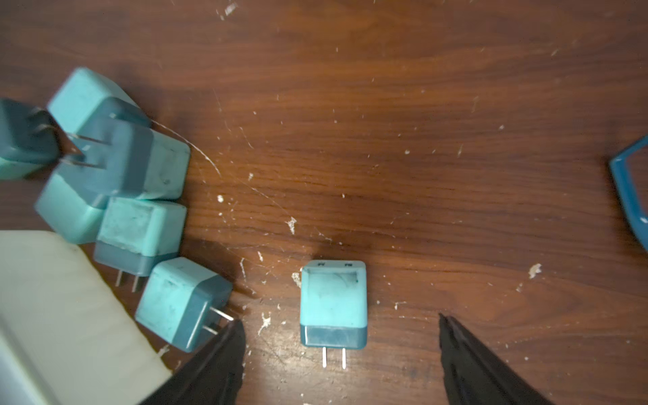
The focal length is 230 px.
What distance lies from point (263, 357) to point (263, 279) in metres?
0.05

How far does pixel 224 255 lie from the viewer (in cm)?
17.0

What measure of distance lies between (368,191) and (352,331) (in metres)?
0.08

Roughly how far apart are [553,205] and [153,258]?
0.26 meters

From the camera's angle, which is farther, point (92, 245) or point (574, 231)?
point (92, 245)

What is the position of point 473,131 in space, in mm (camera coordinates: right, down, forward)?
(96, -45, 151)

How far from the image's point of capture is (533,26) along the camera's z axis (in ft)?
0.49

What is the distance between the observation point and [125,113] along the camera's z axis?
0.15 meters

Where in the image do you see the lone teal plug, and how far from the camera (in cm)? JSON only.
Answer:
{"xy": [333, 304], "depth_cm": 13.1}

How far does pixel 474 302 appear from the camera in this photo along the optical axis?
0.493 ft

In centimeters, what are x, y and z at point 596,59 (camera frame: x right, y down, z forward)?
(17.2, -8.7, 14.6)

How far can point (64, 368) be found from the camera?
0.429 feet

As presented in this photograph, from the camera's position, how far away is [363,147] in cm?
15.8

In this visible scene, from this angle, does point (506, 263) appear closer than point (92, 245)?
Yes

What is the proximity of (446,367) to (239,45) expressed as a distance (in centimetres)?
21.4

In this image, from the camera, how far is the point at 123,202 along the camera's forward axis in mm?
150

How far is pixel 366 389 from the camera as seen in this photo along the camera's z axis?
6.16 inches

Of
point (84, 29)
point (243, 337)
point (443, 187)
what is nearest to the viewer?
point (243, 337)
